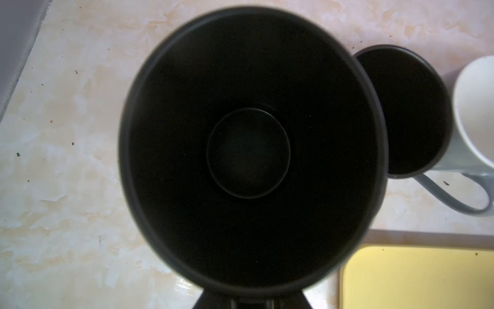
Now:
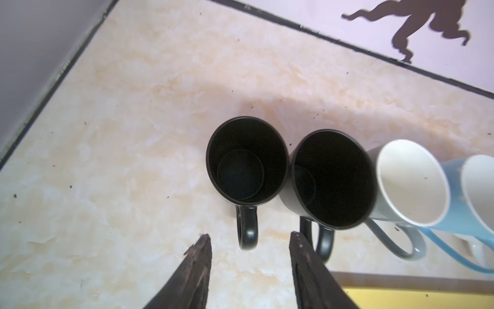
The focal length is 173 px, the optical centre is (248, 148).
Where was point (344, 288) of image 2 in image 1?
[376, 246]
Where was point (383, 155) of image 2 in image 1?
[463, 80]
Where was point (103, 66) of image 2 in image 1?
[86, 0]
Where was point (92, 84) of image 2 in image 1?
[76, 24]
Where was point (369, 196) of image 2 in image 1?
[438, 135]
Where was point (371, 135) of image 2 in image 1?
hidden
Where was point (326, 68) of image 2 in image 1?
out of view
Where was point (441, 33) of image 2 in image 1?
out of view
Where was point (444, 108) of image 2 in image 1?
out of view
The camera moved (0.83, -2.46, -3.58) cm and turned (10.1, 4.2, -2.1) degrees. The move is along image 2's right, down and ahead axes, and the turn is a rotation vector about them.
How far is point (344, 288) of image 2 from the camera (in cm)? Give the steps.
Match in image 1: (376, 246)
Lens distortion: small, but non-square pixels can throw off triangulation
Depth by eye ≈ 22.5 cm
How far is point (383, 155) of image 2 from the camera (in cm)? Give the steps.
Match in image 1: (463, 80)
Lens distortion: small
With the camera's turn undone = (463, 80) rotated by (-10.1, -4.2, 2.1) degrees = (427, 124)
Parallax in x = 427 − 383 = 44 px
Pixels from centre = 427 − 248 = 179 px
Depth = (focal length × move right − pixels from centre × move ahead) ÷ parallax = (173 × 0.83 − 179 × (-3.58)) ÷ 44 = (143.59 − (-640.82)) ÷ 44 = 784.41 ÷ 44 = 17.8 cm
